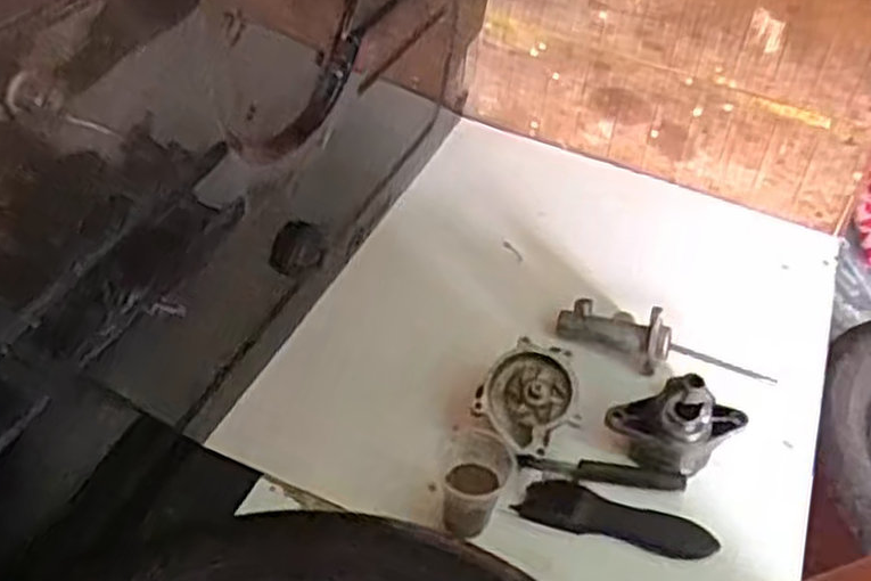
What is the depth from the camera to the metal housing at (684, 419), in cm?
86.4
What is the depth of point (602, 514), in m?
0.811
